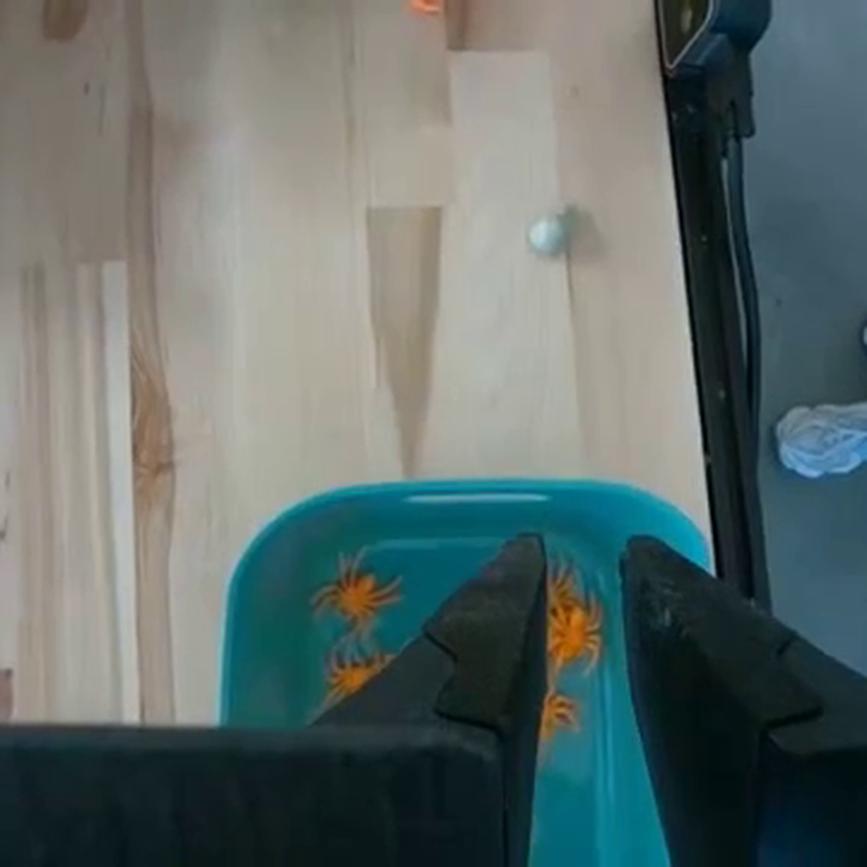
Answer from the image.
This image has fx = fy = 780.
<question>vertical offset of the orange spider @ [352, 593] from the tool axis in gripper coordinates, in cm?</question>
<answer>Down by 10.0 cm</answer>
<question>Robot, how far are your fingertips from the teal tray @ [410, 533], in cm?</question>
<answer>Approximately 19.5 cm</answer>
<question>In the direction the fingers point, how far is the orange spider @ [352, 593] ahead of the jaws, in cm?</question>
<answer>Approximately 16.1 cm</answer>
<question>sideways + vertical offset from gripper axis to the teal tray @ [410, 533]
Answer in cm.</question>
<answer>Left by 5.2 cm, down by 7.9 cm</answer>
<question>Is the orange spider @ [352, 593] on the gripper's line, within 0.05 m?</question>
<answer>Nope</answer>
